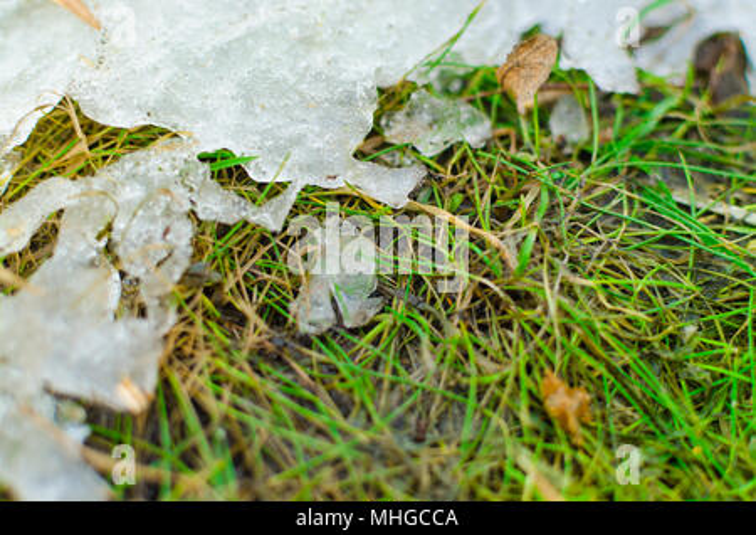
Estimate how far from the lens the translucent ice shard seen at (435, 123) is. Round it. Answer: 50 centimeters
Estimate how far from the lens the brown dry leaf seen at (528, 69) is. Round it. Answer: 50 centimeters
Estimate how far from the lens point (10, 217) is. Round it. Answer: 44 centimeters
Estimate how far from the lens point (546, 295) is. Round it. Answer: 44 centimeters
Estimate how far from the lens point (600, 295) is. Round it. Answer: 45 centimeters
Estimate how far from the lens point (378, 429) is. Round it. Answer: 41 centimeters
